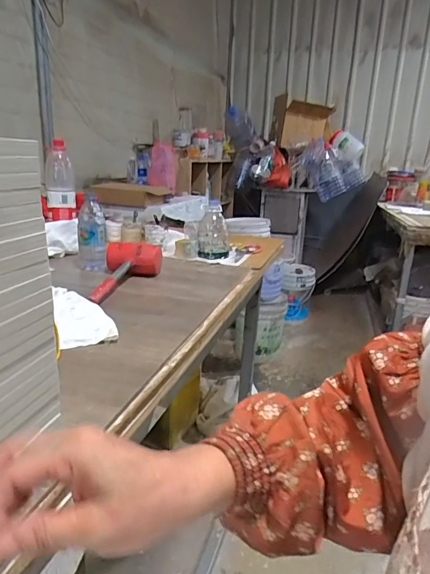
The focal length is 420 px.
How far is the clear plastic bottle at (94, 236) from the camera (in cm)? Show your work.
Endpoints: (92, 192), (91, 271)
Real size ≈ 19.9 cm
Size in pixels = √((92 - 91)² + (271 - 192)²) = 79 px
Distance = focal length · real size / size in pixels = 420 · 19.9 / 79 = 105.8 cm
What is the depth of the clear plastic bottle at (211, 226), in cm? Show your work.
Endpoints: (211, 200), (213, 260)
Real size ≈ 18.1 cm
Size in pixels = √((213 - 211)² + (260 - 200)²) = 60 px
Distance = focal length · real size / size in pixels = 420 · 18.1 / 60 = 126.7 cm
